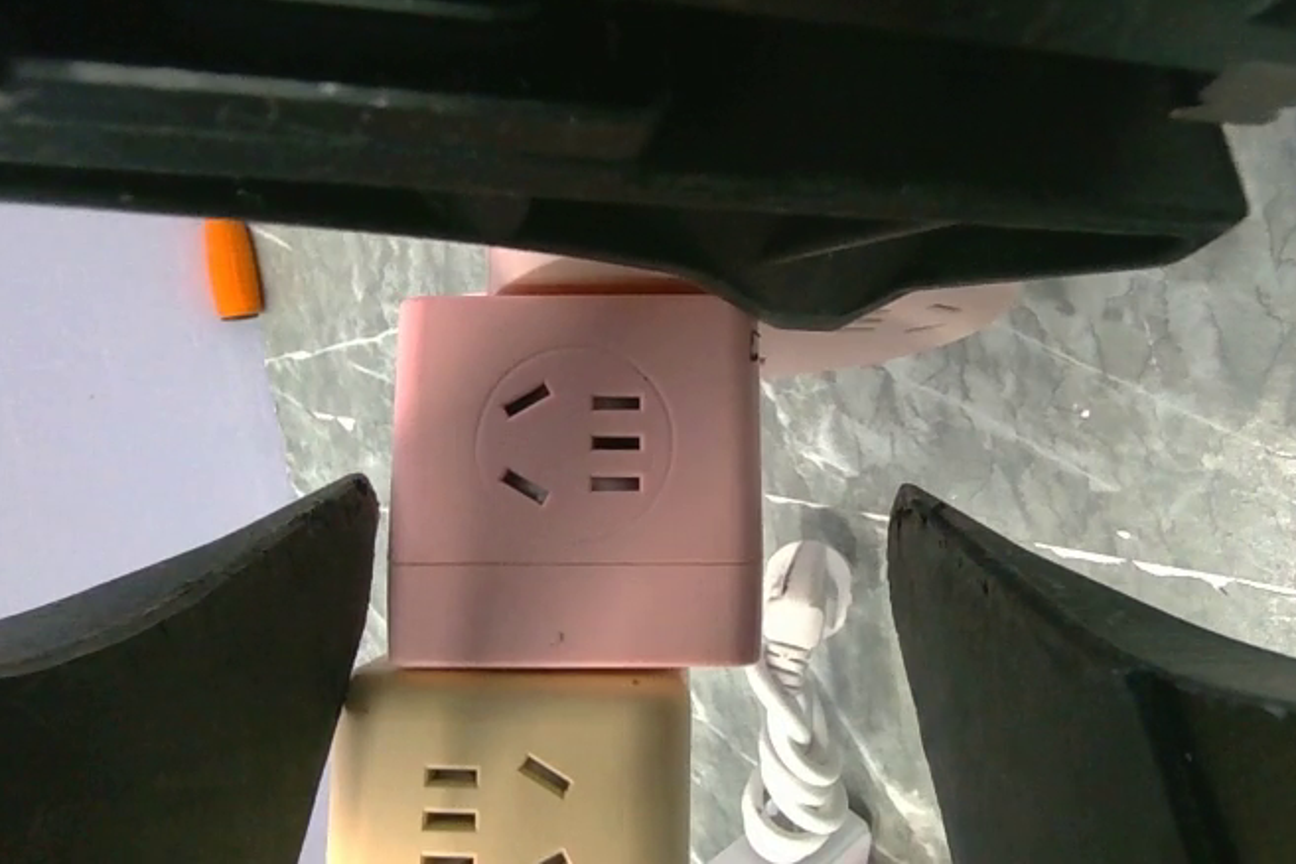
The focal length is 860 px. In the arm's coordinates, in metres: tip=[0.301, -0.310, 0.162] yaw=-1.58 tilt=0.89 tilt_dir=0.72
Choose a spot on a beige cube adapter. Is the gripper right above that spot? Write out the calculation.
Beige cube adapter: pixel (505, 766)
Going straight down, the gripper lands at: (633, 495)
Offset right in the picture ≈ 0.009 m (as if seen from straight overhead; perspective puts the point's pixel left of the landing spot)
Offset up in the picture ≈ -0.028 m
Picture right, in the arm's axes = (cos(yaw), sin(yaw)) = (cos(-1.58), sin(-1.58)) = (-0.009, -1.000)
Picture up, in the arm's axes = (-sin(yaw), cos(yaw)) = (1.000, -0.009)
Move = offset right · picture right + offset up · picture up = 0.009 · (-0.009, -1.000) + (-0.028) · (1.000, -0.009) = (-0.028, -0.009) m
New position = tip + move = (0.301, -0.310) + (-0.028, -0.009) = (0.273, -0.319) m
Distance to move = √((-0.028)² + (-0.009)²) = 0.029 m
Lined up (within 0.02 m)? 0.029 ≥ 0.02, so no
